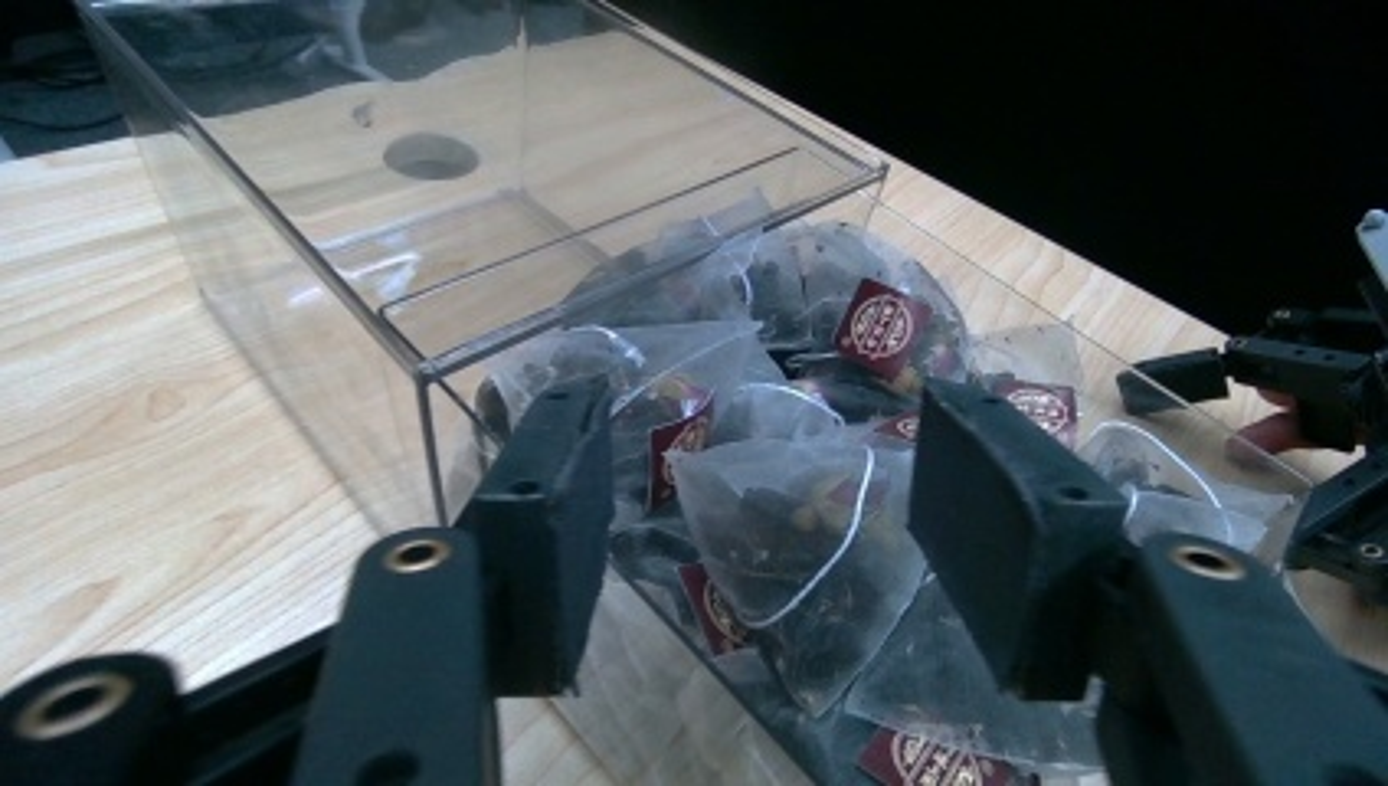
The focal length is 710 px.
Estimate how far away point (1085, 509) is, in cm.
7.0
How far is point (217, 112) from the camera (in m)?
0.240
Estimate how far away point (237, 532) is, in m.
0.217
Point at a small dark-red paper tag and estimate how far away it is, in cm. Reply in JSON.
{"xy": [885, 319], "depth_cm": 17.8}
